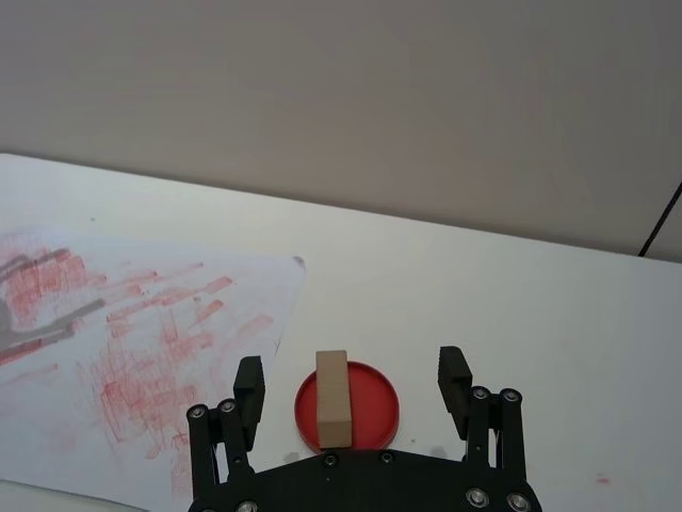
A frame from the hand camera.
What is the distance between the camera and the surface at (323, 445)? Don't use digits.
twenty-four centimetres
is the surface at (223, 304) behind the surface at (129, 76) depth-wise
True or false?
false
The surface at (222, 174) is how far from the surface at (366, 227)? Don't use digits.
seventeen centimetres
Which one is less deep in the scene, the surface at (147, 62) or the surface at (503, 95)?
the surface at (503, 95)
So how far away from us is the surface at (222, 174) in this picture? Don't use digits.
forty-five centimetres
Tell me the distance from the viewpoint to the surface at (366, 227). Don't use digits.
thirty-nine centimetres
